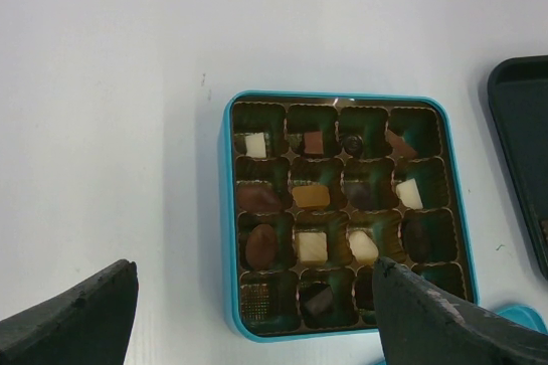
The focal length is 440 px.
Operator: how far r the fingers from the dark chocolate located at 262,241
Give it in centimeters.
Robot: 18.4 centimeters
